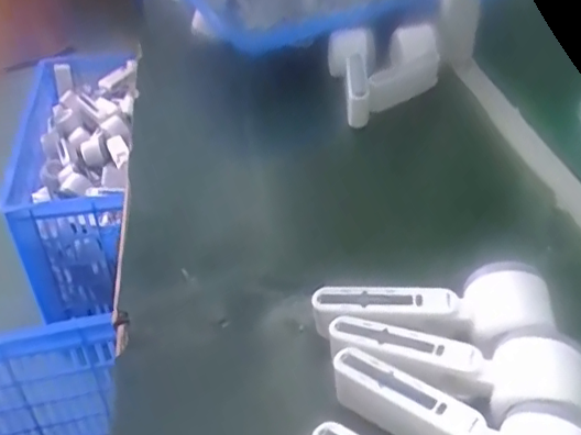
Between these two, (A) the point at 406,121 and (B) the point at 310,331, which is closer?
(B) the point at 310,331

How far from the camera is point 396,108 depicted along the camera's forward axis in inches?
28.35

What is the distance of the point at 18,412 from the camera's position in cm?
91.1

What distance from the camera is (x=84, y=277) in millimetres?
1115

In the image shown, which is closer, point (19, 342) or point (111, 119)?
point (19, 342)

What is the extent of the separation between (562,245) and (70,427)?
2.576 ft

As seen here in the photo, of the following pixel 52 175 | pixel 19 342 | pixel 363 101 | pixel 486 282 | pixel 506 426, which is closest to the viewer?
pixel 506 426

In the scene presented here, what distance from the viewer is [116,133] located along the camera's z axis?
3.706 ft

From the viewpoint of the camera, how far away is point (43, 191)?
107.8 centimetres

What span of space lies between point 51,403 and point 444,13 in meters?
0.77

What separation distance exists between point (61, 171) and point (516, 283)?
86.3cm

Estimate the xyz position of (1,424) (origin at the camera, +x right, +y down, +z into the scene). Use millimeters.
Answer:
(-427, 306, 919)

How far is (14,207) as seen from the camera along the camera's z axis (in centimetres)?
95.2

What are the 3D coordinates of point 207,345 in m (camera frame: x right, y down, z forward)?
(-0.062, 0.095, 0.462)

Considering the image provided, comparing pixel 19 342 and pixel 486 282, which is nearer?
pixel 486 282

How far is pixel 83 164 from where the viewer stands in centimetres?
113.3

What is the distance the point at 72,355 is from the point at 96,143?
1.401ft

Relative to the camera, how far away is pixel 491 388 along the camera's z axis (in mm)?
388

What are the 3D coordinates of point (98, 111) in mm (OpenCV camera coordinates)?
(-355, -197, 1151)

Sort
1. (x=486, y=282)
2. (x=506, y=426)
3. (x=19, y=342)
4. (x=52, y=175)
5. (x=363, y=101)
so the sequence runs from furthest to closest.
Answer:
1. (x=52, y=175)
2. (x=19, y=342)
3. (x=363, y=101)
4. (x=486, y=282)
5. (x=506, y=426)

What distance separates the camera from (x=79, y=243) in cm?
106.9

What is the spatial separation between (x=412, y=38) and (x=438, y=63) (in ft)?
0.17

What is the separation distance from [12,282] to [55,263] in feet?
0.39
